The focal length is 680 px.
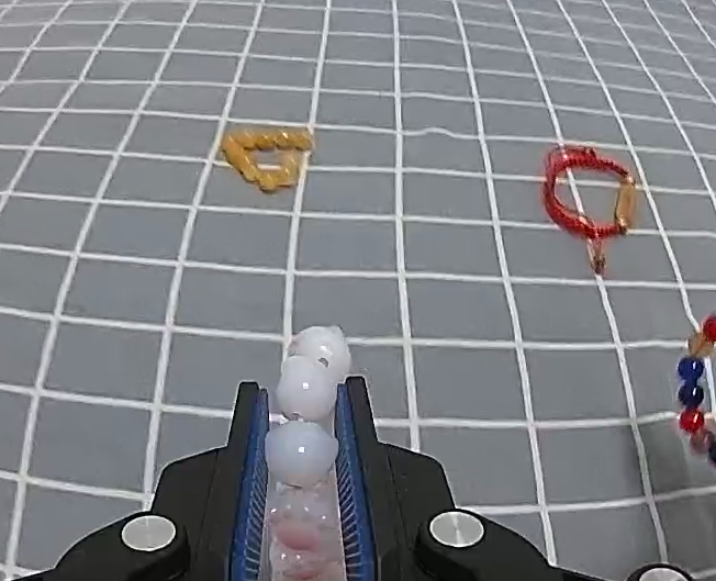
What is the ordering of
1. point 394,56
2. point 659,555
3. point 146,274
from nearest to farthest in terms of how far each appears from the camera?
point 659,555 → point 146,274 → point 394,56

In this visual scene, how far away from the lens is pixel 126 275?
0.952ft

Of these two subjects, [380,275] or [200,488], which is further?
[380,275]

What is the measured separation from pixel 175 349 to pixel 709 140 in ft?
1.23

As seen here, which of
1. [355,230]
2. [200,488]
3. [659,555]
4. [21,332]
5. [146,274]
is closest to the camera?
[200,488]

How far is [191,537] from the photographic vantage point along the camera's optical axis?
3.06 inches

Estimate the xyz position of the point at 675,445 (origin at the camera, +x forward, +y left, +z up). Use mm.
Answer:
(269, -140, -69)

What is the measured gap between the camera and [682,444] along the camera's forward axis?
0.884 ft

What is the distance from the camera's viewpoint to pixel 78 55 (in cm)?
40.1

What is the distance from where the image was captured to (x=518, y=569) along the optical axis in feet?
0.23

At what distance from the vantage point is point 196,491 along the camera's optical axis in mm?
88

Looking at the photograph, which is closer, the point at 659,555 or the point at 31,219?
the point at 659,555

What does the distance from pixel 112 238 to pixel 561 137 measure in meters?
0.27

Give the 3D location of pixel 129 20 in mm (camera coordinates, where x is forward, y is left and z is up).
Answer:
(437, 163, 193)

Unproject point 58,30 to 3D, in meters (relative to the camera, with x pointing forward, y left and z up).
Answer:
(0.422, 0.212, 0.185)

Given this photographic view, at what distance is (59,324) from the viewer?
269 millimetres

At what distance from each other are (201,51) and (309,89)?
0.08m

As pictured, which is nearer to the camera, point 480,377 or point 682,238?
point 480,377

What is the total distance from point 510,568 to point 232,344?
0.710 ft

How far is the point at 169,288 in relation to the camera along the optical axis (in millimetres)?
289

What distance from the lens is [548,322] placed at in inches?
11.84

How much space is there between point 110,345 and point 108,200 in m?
0.09
